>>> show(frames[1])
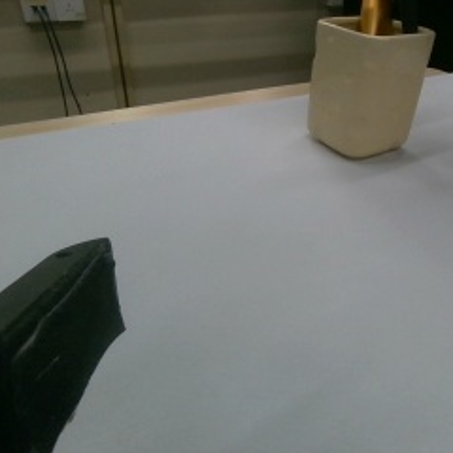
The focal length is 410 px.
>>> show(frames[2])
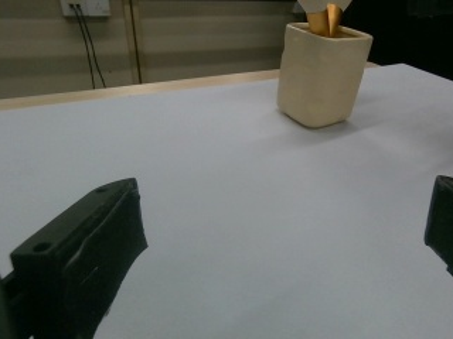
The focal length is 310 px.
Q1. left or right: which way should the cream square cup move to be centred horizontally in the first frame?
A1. left

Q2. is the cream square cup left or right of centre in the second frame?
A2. right

